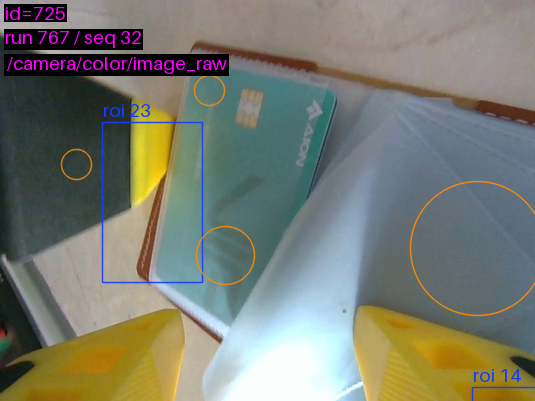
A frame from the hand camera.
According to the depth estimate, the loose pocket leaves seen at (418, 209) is 8.8 cm from the camera.
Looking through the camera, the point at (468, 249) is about 8.3 cm away.
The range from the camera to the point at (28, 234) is 9.0 cm.
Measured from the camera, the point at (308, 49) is 10.3 cm away.
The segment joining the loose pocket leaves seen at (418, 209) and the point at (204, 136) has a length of 7.1 cm.
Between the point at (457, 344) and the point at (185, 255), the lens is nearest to the point at (457, 344).
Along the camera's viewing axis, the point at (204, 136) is 11.3 cm out.
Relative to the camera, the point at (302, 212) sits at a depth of 9.9 cm.
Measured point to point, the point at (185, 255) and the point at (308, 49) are 8.5 cm apart.
